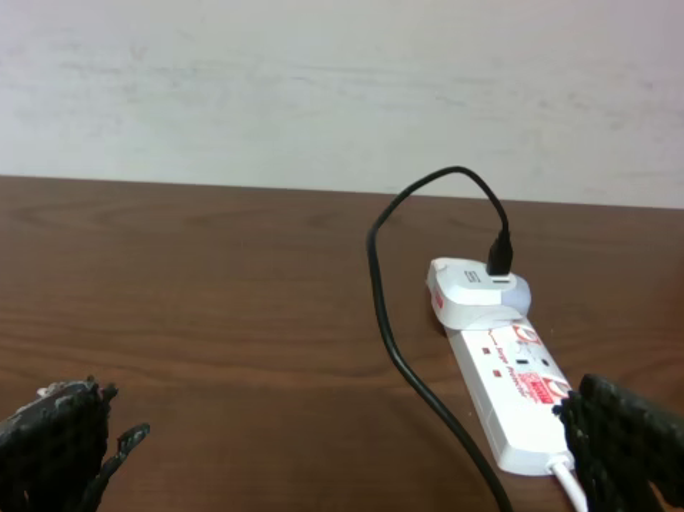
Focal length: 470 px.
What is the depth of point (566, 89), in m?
0.574
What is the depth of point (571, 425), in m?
0.087
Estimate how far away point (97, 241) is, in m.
0.480
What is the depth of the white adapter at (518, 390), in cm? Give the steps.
True span ≈ 15.8 cm
Opposite edges: (465, 259), (552, 472)
Span in pixels = sqrt((552 - 465)^2 + (472 - 259)^2) = 230 px
Depth = focal length * true span / span in pixels = 470 * 15.8 / 230 = 32.3 cm
